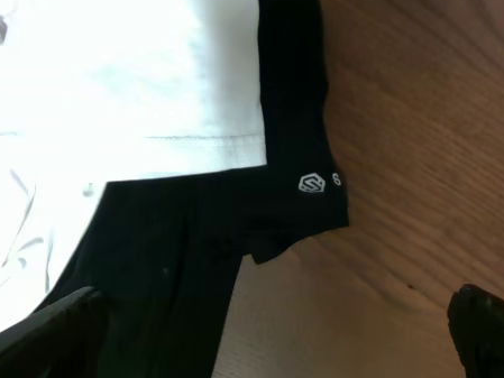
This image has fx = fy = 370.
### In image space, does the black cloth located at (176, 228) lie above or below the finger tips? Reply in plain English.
The black cloth located at (176, 228) appears above the finger tips in the picture.

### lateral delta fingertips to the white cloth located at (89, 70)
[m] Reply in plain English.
The TCP must translate sideways to align with the white cloth located at (89, 70), by 0.114 metres to the left.

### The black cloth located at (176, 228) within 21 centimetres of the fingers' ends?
Yes.

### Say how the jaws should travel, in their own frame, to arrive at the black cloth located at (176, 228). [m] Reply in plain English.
Using the gripper's own axes, the move from the fingertips to the black cloth located at (176, 228) is 0.067 metres to the left, 0.063 metres down and 0.128 metres forward.

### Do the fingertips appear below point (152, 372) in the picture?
No.

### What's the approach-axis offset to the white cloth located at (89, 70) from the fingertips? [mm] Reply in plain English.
Measured along the approach axis, the fingertips are short of the white cloth located at (89, 70) by 152 millimetres.

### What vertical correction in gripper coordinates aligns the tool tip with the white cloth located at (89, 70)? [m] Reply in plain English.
In the gripper frame, the vertical correction needed to align with the white cloth located at (89, 70) is 0.034 metres up.

